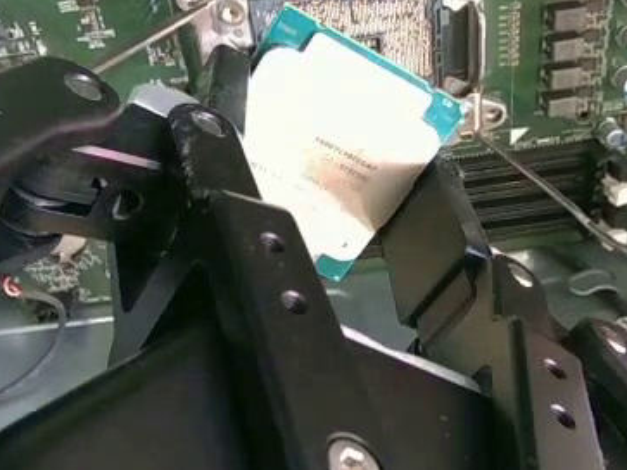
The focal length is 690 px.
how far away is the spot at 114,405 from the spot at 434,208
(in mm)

90

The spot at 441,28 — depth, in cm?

21.4

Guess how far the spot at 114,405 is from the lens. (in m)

0.065

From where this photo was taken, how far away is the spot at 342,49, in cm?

13.5

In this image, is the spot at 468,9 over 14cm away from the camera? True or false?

True.

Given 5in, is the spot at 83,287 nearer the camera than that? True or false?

False.

